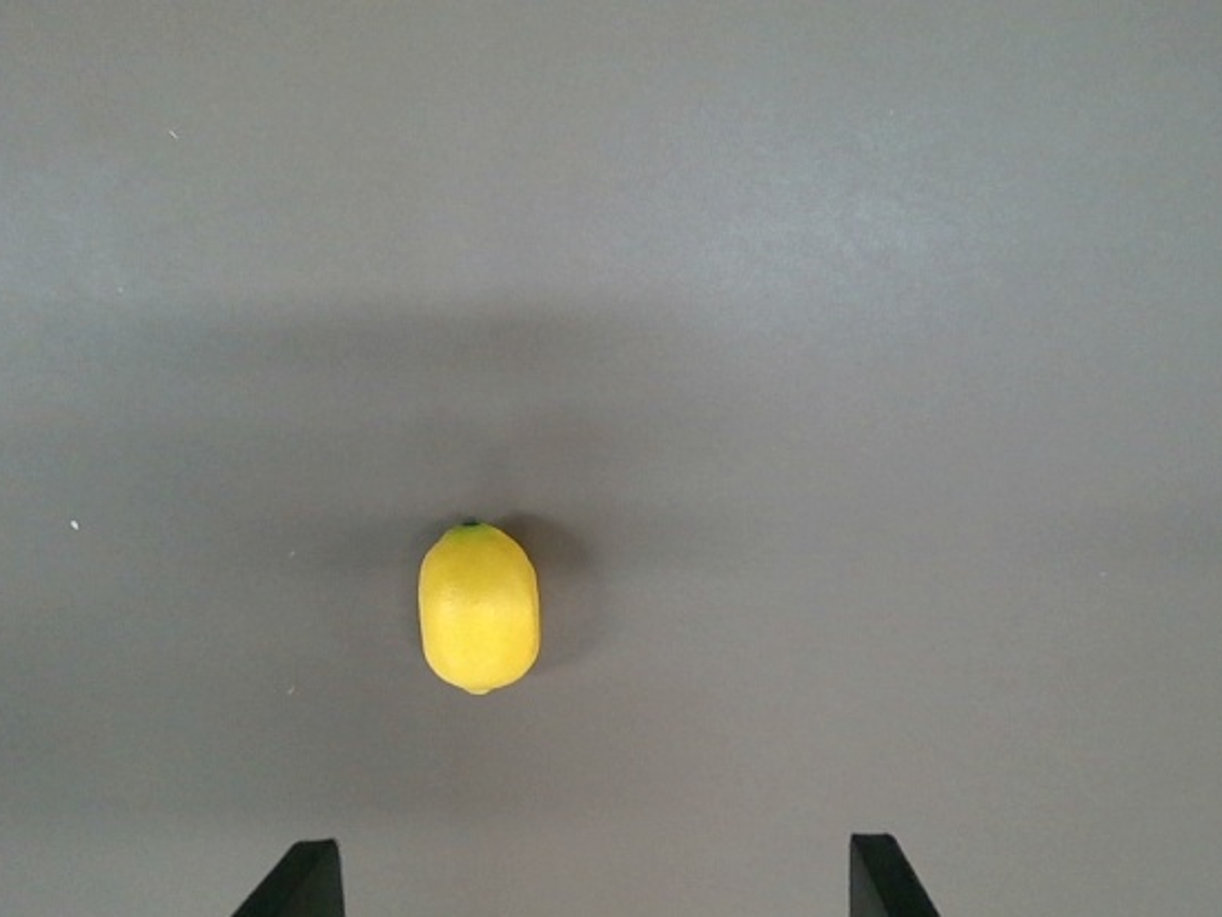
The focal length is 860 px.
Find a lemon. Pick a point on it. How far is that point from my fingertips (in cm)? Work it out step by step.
Where the fingertips would meet: at (596, 851), depth ~ 16.4 cm
Lemon: at (477, 573), depth ~ 41.8 cm
Ahead = object depth - fingertip depth = 41.8 - 16.4 = 25.4 cm
Right of the fingertips ~ -7.4 cm
Down from the fingertips ~ -4.3 cm
Distance = sqrt(ahead**2 + right**2 + down**2) = sqrt(25.4**2 + (-7.4)**2 + (-4.3)**2) = 26.8 cm
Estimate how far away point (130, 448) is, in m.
0.455
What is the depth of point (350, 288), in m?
0.432
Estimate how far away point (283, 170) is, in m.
0.416
